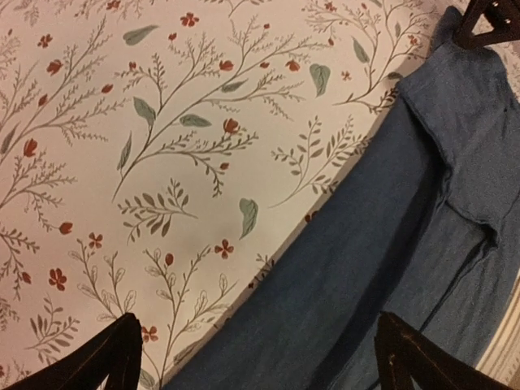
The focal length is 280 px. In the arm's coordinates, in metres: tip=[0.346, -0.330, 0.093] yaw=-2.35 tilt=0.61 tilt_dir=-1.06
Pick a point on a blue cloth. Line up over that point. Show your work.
Blue cloth: at (414, 239)
Going straight down, the gripper lands at: (233, 284)
Offset right in the picture ≈ 0.150 m
Offset up in the picture ≈ 0.026 m
Picture right, in the arm's axes = (cos(yaw), sin(yaw)) = (cos(-2.35), sin(-2.35)) = (-0.703, -0.711)
Picture up, in the arm's axes = (-sin(yaw), cos(yaw)) = (0.711, -0.703)
Move = offset right · picture right + offset up · picture up = 0.150 · (-0.703, -0.711) + 0.026 · (0.711, -0.703) = (-0.087, -0.125) m
Target = tip + move = (0.346, -0.330) + (-0.087, -0.125) = (0.259, -0.455) m
Distance to move = √((-0.087)² + (-0.125)²) = 0.152 m
Already lined up (within 0.02 m)? 0.152 ≥ 0.02, so no
